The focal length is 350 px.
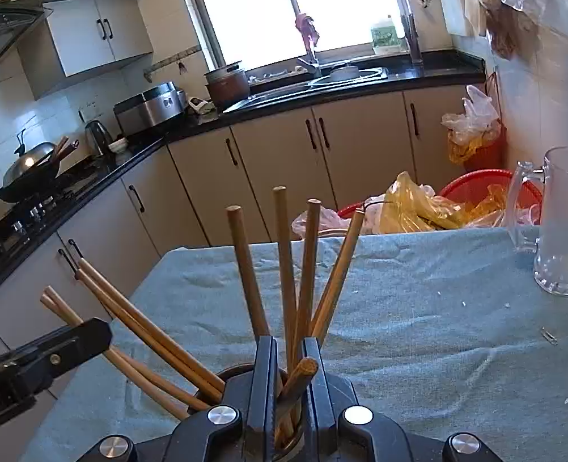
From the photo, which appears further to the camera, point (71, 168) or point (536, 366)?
point (71, 168)

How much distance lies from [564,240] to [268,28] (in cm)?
191.7

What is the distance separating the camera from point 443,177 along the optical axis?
1.324 meters

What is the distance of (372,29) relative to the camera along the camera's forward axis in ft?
5.156

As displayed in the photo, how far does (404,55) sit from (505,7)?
106.2 centimetres

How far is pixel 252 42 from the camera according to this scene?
182.4 cm

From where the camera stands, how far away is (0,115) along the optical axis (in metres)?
1.168

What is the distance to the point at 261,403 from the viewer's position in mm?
79

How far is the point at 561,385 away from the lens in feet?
0.709

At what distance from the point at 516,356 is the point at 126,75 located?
7.910 ft

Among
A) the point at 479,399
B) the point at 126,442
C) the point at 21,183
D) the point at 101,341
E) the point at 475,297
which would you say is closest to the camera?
the point at 126,442

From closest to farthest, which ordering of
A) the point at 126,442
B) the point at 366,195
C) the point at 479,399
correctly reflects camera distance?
the point at 126,442
the point at 479,399
the point at 366,195

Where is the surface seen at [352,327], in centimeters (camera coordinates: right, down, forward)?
(7.4, 10.4, 36.2)

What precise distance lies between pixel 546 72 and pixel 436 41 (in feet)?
3.536

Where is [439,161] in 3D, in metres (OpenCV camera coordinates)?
(0.626, -0.288, 1.290)

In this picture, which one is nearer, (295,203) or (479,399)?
(479,399)

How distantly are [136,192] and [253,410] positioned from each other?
1.448 meters

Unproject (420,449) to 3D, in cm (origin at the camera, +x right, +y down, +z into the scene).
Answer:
(3.2, 5.0, 6.5)

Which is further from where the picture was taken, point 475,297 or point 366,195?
point 366,195

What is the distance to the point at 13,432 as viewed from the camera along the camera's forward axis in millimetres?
670

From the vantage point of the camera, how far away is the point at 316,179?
1.494 meters

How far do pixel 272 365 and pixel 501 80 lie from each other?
1.178m

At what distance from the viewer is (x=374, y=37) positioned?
62.47 inches
